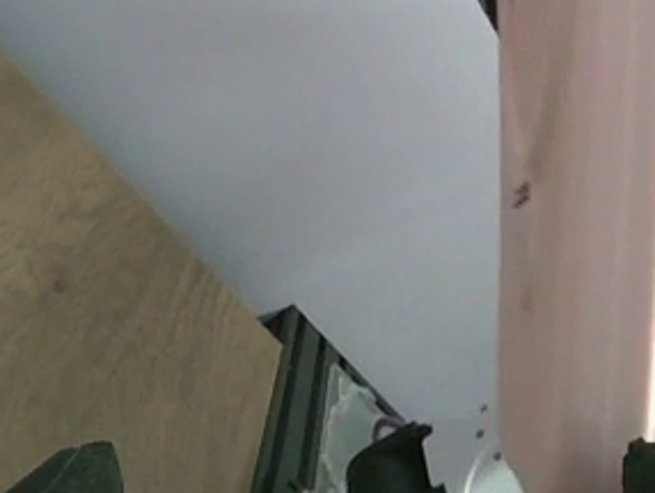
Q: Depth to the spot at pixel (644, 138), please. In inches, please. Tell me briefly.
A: It's about 4.1 inches away.
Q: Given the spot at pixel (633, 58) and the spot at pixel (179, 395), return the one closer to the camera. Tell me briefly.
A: The spot at pixel (633, 58) is closer.
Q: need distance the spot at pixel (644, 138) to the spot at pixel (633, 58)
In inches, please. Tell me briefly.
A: 0.4 inches
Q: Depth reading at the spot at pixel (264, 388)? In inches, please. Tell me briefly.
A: About 29.3 inches from the camera.
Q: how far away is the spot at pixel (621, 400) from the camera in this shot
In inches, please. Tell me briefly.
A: Roughly 4.1 inches.
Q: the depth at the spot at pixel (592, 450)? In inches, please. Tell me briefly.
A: That's 4.2 inches.
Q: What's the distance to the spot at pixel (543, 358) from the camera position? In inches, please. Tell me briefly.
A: Estimated at 4.4 inches.
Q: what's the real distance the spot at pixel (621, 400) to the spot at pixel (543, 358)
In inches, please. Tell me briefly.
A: Somewhere around 0.4 inches.
